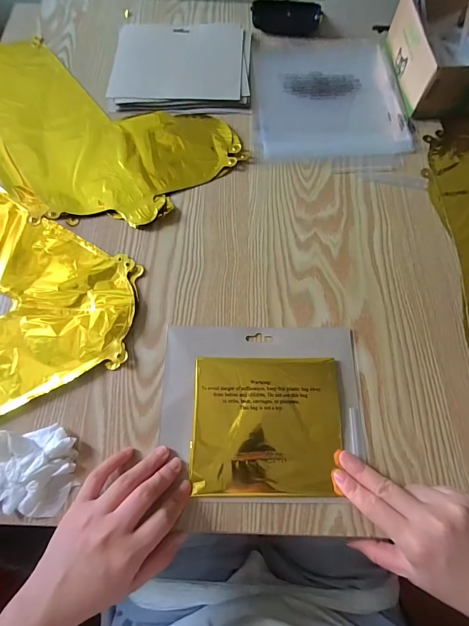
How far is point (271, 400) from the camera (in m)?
0.32
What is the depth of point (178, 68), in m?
0.50
